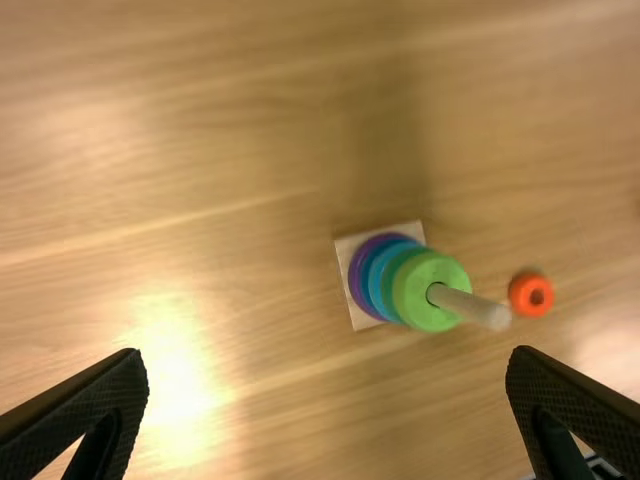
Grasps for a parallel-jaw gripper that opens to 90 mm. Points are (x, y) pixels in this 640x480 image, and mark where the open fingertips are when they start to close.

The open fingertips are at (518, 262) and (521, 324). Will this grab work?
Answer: Yes

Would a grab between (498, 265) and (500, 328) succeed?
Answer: No

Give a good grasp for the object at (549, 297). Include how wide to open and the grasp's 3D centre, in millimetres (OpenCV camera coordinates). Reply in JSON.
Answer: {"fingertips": [[517, 323], [532, 264]], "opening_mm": 62, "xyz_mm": [205, 57, 396]}

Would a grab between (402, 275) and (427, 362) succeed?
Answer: No

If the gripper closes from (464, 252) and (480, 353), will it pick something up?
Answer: Yes

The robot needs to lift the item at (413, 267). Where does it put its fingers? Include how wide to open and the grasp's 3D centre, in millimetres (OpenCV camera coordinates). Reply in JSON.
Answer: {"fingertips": [[463, 339], [485, 279]], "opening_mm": 36, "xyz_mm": [84, 40, 216]}

